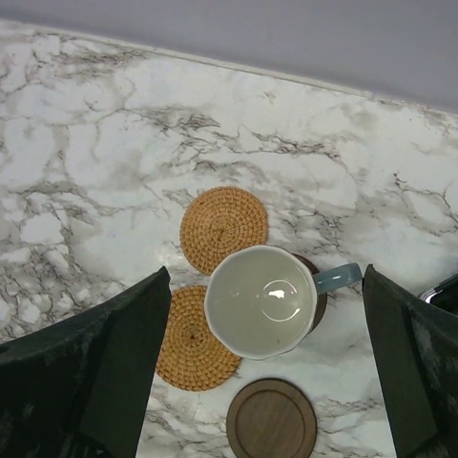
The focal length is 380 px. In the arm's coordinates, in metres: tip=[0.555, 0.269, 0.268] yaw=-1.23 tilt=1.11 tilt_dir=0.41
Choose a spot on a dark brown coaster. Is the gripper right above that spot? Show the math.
Dark brown coaster: at (271, 420)
Going straight down, the gripper lands at: (310, 303)
Gap right in the image: about -0.041 m
Gap up in the image: about -0.112 m
Image right, in the arm's axes = (cos(yaw), sin(yaw)) = (cos(-1.23), sin(-1.23)) = (0.334, -0.942)
Image up, in the arm's axes = (-sin(yaw), cos(yaw)) = (0.942, 0.334)
Move = gap right * image right + gap up * image up = -0.041 * (0.334, -0.942) + (-0.112) * (0.942, 0.334) = (-0.119, 0.001) m
Goal = tip + move = (0.555, 0.269) + (-0.119, 0.001) = (0.436, 0.270) m
Length of the move = sqrt((-0.119)^2 + 0.001^2) = 0.119 m
Lined up (within 0.02 m)? 0.119 >= 0.02, so no
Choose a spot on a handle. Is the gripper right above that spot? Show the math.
Handle: at (339, 277)
Going straight down, the gripper lands at: (310, 303)
Gap right in the image: about 0.030 m
Gap up in the image: about 0.015 m
Image right, in the arm's axes = (cos(yaw), sin(yaw)) = (cos(-1.23), sin(-1.23)) = (0.334, -0.942)
Image up, in the arm's axes = (-sin(yaw), cos(yaw)) = (0.942, 0.334)
Move = gap right * image right + gap up * image up = 0.030 * (0.334, -0.942) + 0.015 * (0.942, 0.334) = (0.024, -0.023) m
Goal = tip + move = (0.555, 0.269) + (0.024, -0.023) = (0.579, 0.246) m
Length of the move = sqrt(0.024^2 + (-0.023)^2) = 0.033 m
Lined up (within 0.02 m)? 0.033 >= 0.02, so no
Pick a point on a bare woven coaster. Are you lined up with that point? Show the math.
Bare woven coaster: at (224, 221)
Going straight down, the gripper lands at: (310, 303)
Gap right in the image: about -0.090 m
Gap up in the image: about 0.088 m
Image right, in the arm's axes = (cos(yaw), sin(yaw)) = (cos(-1.23), sin(-1.23)) = (0.334, -0.942)
Image up, in the arm's axes = (-sin(yaw), cos(yaw)) = (0.942, 0.334)
Move = gap right * image right + gap up * image up = -0.090 * (0.334, -0.942) + 0.088 * (0.942, 0.334) = (0.053, 0.114) m
Goal = tip + move = (0.555, 0.269) + (0.053, 0.114) = (0.608, 0.383) m
Length of the move = sqrt(0.053^2 + 0.114^2) = 0.126 m
Lined up (within 0.02 m)? 0.126 >= 0.02, so no
